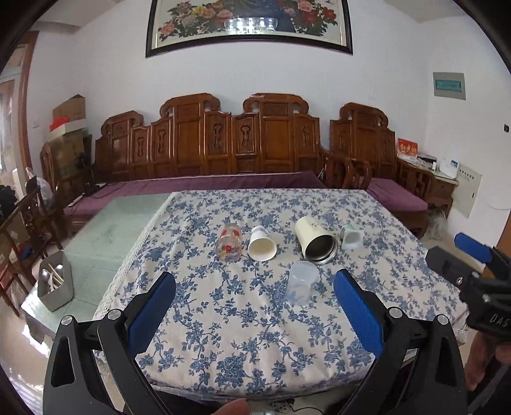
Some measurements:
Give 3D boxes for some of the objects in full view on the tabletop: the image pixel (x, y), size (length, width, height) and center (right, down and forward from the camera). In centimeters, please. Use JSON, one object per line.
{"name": "clear plastic cup", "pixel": [303, 274], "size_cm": [5.7, 4.7, 7.9], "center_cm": [9.2, 15.5, 36.5]}

